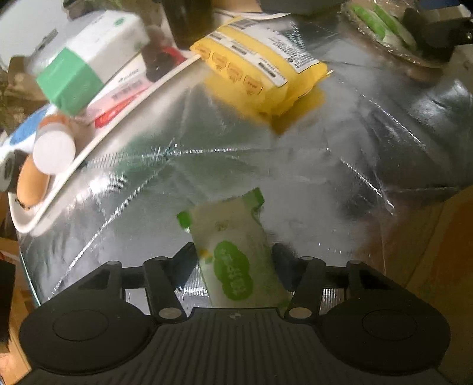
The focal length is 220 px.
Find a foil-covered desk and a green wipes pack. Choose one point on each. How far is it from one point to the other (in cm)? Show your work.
Foil-covered desk: pixel (340, 177), depth ≈ 17.9 cm
Green wipes pack: pixel (236, 251), depth ≈ 13.4 cm
Difference across the image ≈ 10.5 cm
Depth difference = 17.9 - 13.4 = 4.5 cm
Straight-line distance = sqrt(difference across the image^2 + depth difference^2) = sqrt(10.5^2 + 4.5^2) = 11.4 cm
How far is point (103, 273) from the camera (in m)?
0.081
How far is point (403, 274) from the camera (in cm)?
14.6
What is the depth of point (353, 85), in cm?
20.8
